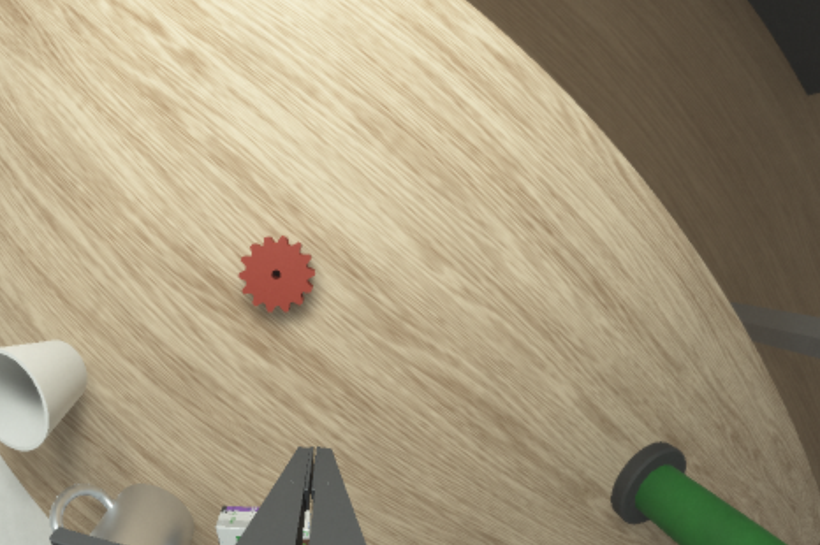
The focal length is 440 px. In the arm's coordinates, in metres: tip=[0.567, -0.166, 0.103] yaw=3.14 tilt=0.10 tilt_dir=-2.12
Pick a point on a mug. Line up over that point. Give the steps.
Mug: at (131, 524)
Spot straight below the gripper: (318, 342)
Error right in the image ≈ -0.137 m
Error up in the image ≈ -0.133 m
Image right, in the arm's axes = (cos(yaw), sin(yaw)) = (cos(3.14), sin(3.14)) = (-1.000, 0.002)
Image up, in the arm's axes = (-sin(yaw), cos(yaw)) = (-0.002, -1.000)
Move = error right × image right + error up × image up = -0.137 × (-1.000, 0.002) + (-0.133) × (-0.002, -1.000) = (0.137, 0.133) m
New position = tip + move = (0.567, -0.166) + (0.137, 0.133) = (0.704, -0.033) m
Distance to move = √(0.137² + 0.133²) = 0.191 m
Lined up to begin with (within 0.02 m)? 0.191 ≥ 0.02, so no
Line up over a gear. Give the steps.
Gear: at (264, 273)
Spot straight below the gripper: (318, 342)
Error right in the image ≈ -0.036 m
Error up in the image ≈ 0.051 m
Image right, in the arm's axes = (cos(yaw), sin(yaw)) = (cos(3.14), sin(3.14)) = (-1.000, 0.002)
Image up, in the arm's axes = (-sin(yaw), cos(yaw)) = (-0.002, -1.000)
Move = error right × image right + error up × image up = -0.036 × (-1.000, 0.002) + 0.051 × (-0.002, -1.000) = (0.036, -0.051) m
New position = tip + move = (0.567, -0.166) + (0.036, -0.051) = (0.603, -0.217) m
Distance to move = √(0.036² + (-0.051)²) = 0.062 m
Lined up to begin with (within 0.02 m)? 0.062 ≥ 0.02, so no
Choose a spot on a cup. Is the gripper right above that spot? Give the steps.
Cup: at (18, 396)
Spot straight below the gripper: (318, 342)
Error right in the image ≈ -0.236 m
Error up in the image ≈ -0.051 m
Image right, in the arm's axes = (cos(yaw), sin(yaw)) = (cos(3.14), sin(3.14)) = (-1.000, 0.002)
Image up, in the arm's axes = (-sin(yaw), cos(yaw)) = (-0.002, -1.000)
Move = error right × image right + error up × image up = -0.236 × (-1.000, 0.002) + (-0.051) × (-0.002, -1.000) = (0.236, 0.051) m
New position = tip + move = (0.567, -0.166) + (0.236, 0.051) = (0.803, -0.115) m
Distance to move = √(0.236² + 0.051²) = 0.241 m
Lined up (within 0.02 m)? 0.241 ≥ 0.02, so no
